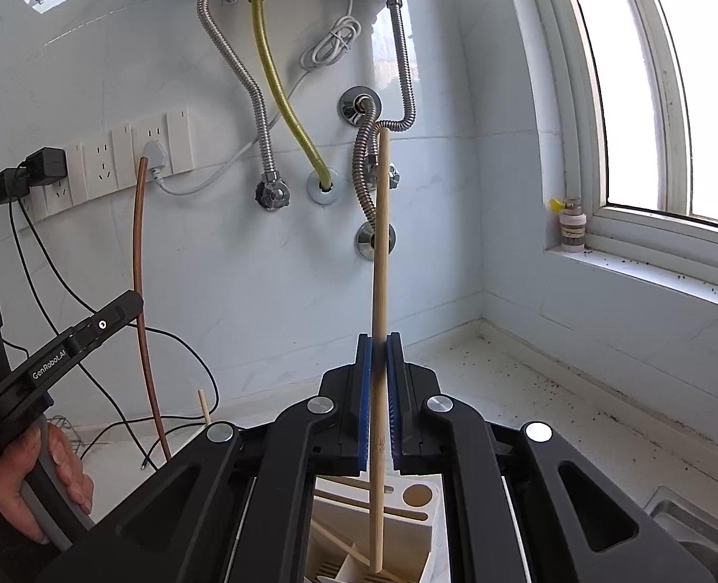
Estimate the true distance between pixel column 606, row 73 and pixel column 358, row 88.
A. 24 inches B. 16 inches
B.
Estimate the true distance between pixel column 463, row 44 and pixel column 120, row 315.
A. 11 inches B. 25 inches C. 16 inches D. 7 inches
B.
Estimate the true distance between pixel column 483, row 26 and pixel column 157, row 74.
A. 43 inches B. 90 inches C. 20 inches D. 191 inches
C.
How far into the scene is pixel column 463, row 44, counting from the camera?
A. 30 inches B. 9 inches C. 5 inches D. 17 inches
D.
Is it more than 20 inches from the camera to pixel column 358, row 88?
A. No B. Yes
A.
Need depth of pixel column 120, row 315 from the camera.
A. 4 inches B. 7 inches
B.
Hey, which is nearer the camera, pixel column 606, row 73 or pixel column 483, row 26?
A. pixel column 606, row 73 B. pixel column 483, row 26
A.
